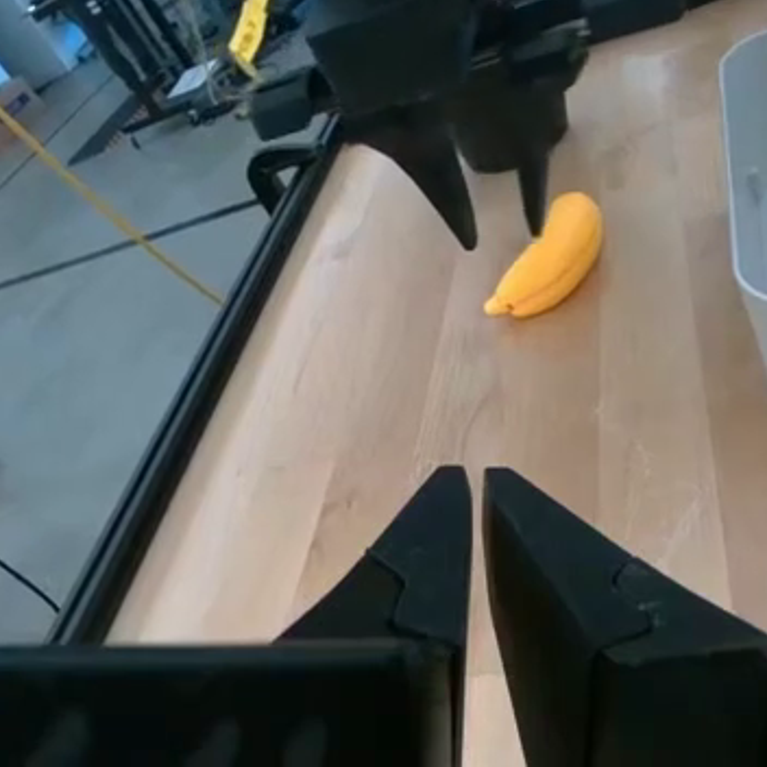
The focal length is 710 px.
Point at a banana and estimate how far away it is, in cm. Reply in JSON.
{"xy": [548, 273], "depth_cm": 37.7}
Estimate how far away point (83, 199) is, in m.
4.043
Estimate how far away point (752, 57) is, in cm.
33.1
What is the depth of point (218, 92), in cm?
379.0
